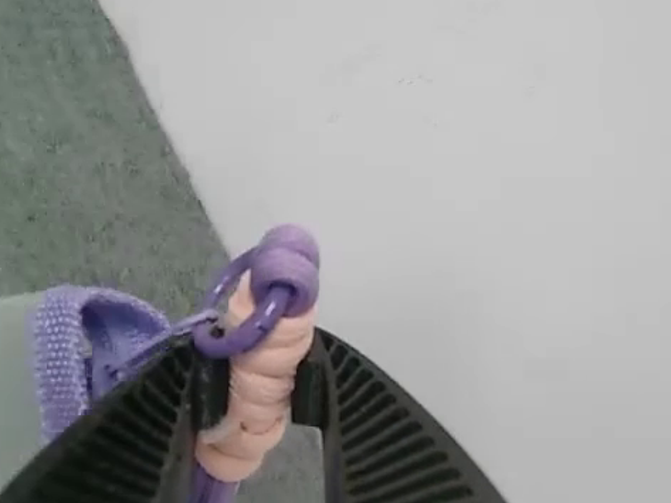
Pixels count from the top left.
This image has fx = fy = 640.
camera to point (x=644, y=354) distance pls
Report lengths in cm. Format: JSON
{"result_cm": 35.4}
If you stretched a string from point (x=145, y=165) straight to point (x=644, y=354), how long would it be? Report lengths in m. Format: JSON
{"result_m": 0.336}
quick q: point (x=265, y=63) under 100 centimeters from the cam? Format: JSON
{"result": true}
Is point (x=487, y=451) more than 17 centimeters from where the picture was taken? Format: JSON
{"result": true}
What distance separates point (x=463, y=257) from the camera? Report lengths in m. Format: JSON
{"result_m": 0.388}
